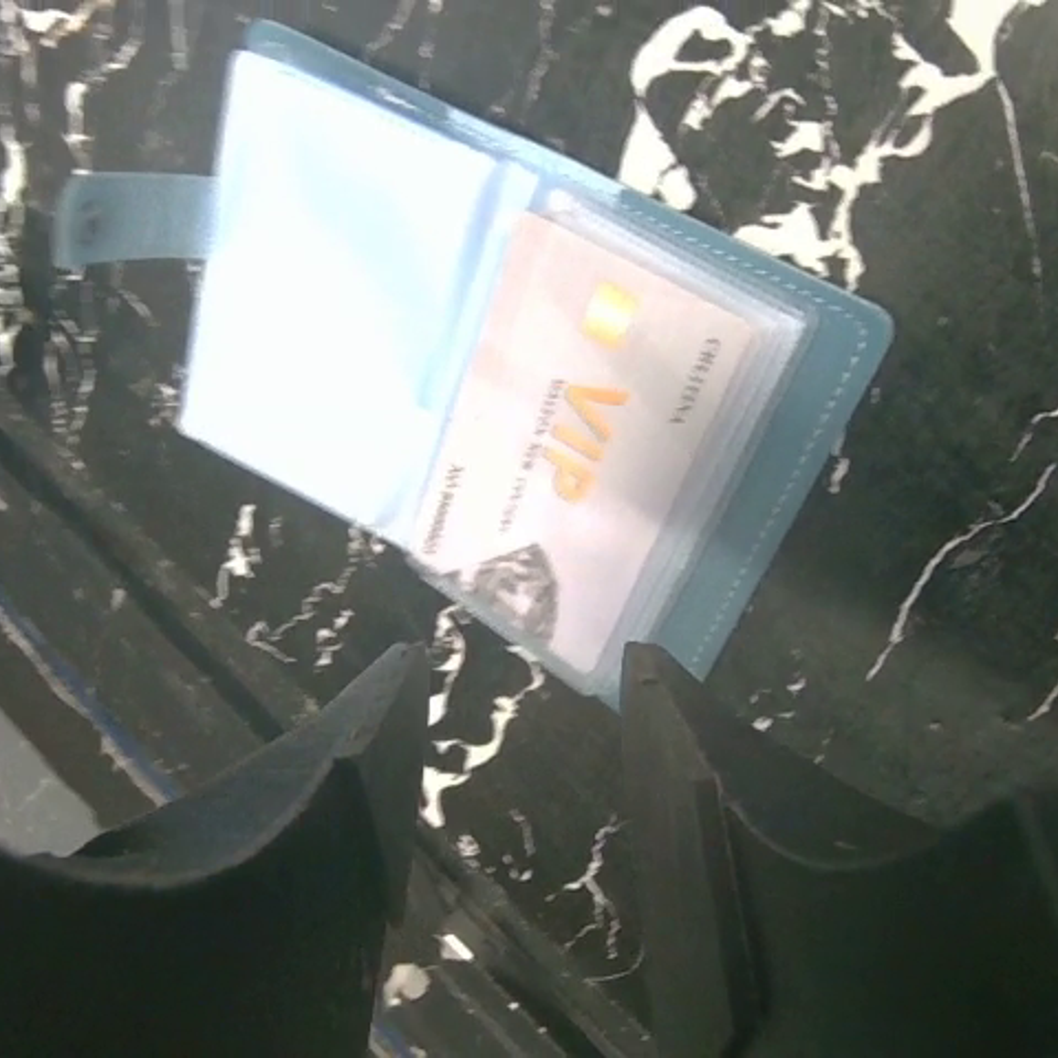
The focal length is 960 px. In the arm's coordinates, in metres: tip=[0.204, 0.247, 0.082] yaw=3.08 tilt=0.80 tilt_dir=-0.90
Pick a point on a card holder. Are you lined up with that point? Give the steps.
Card holder: at (543, 380)
Going straight down, the gripper lands at: (685, 559)
Offset right in the image ~ -0.030 m
Offset up in the image ~ 0.034 m
Image right, in the arm's axes = (cos(yaw), sin(yaw)) = (cos(3.08), sin(3.08)) = (-0.998, 0.062)
Image up, in the arm's axes = (-sin(yaw), cos(yaw)) = (-0.062, -0.998)
Move = offset right * image right + offset up * image up = -0.030 * (-0.998, 0.062) + 0.034 * (-0.062, -0.998) = (0.028, -0.036) m
Target = tip + move = (0.204, 0.247) + (0.028, -0.036) = (0.232, 0.211) m
Length of the move = sqrt(0.028**2 + (-0.036)**2) = 0.046 m
Lined up (within 0.02 m)? 0.046 >= 0.02, so no
